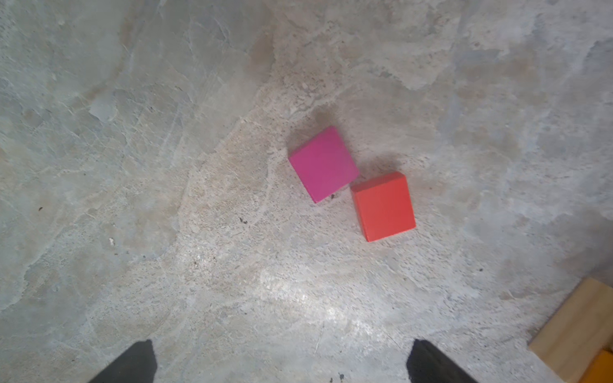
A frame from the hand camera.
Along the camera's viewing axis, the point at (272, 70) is 0.156 meters out.
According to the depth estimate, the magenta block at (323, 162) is 0.154 meters from the camera.
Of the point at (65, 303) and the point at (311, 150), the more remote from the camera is the point at (65, 303).
